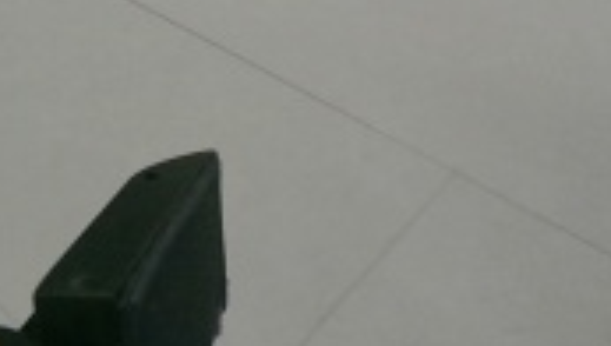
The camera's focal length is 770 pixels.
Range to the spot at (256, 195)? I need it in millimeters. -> 194
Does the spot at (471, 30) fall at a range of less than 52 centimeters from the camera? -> yes
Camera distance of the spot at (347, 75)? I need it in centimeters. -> 21.3
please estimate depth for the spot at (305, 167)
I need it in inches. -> 7.7
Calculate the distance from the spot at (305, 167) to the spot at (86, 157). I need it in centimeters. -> 6.2
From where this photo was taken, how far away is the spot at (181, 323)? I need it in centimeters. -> 8.3
